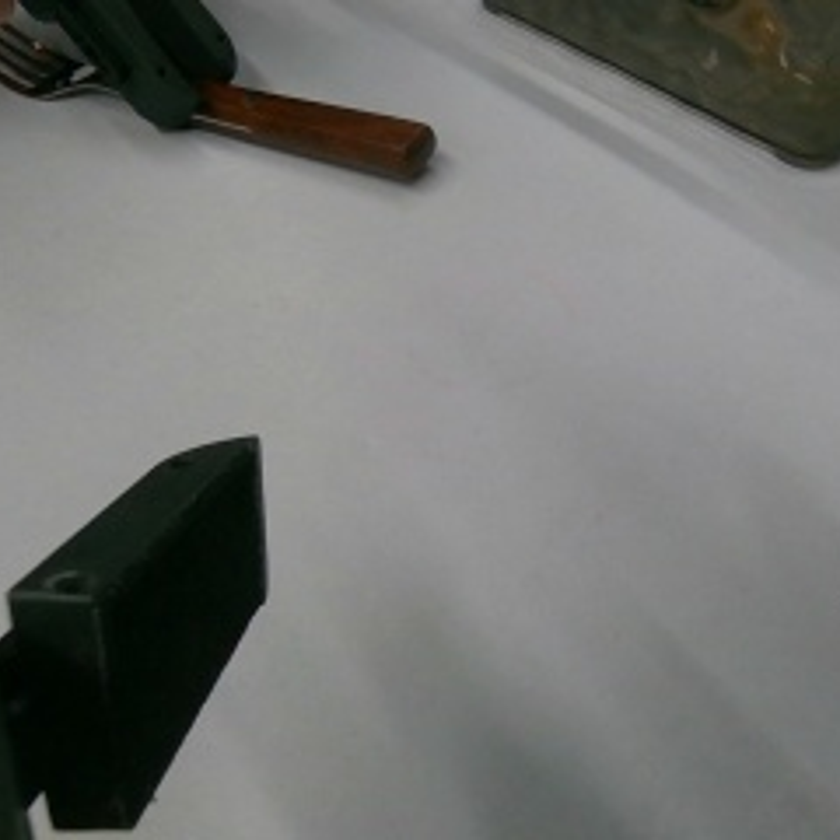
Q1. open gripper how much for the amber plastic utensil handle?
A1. Something like 1.7 cm.

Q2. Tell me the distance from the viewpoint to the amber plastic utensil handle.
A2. Estimated at 21.1 cm.

